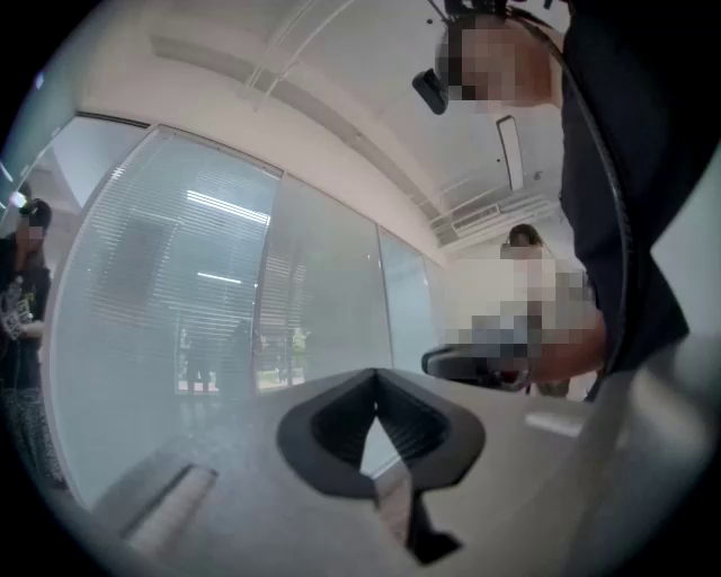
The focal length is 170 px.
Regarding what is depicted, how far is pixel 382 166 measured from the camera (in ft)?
6.922

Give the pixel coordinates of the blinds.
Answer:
(170, 316)

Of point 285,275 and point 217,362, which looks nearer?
point 217,362

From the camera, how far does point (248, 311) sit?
0.705 m

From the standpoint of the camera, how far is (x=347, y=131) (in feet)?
5.314

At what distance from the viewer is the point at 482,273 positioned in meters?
2.569

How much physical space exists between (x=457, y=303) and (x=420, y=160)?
7.433 feet

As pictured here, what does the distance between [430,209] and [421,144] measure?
49.91 inches

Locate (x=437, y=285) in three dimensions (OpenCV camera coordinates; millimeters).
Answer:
(1056, -9, 2377)

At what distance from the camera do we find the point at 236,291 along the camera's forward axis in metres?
0.687

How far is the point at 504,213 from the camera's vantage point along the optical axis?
8.037 feet

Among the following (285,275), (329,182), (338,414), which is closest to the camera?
(338,414)

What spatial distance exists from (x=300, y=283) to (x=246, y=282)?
291mm

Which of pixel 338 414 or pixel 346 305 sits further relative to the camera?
pixel 346 305

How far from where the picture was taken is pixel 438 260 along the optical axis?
274.2 cm

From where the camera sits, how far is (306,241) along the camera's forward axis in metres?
1.039

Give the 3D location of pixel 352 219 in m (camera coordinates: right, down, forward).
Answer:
(-0.115, -0.587, 1.427)

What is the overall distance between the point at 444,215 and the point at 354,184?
2099mm
